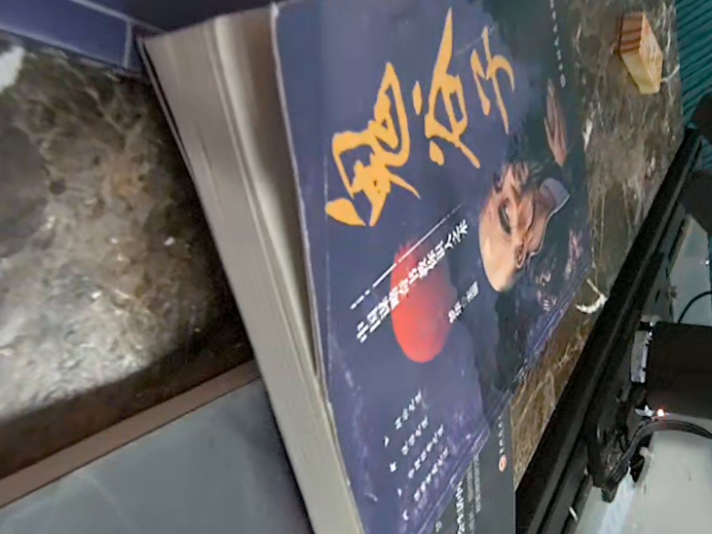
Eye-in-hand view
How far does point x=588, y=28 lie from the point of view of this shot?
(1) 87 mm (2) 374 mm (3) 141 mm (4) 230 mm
2
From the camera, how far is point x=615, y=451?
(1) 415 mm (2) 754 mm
1
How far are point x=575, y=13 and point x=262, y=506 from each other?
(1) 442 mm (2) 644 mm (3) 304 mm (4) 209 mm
3
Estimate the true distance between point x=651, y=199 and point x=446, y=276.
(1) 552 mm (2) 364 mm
2
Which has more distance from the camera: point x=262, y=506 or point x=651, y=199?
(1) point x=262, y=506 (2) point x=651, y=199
2
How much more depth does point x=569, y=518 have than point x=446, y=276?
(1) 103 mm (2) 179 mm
2
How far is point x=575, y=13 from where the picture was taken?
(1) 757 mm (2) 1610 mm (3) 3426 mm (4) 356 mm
4
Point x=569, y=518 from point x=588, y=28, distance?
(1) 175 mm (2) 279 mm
2
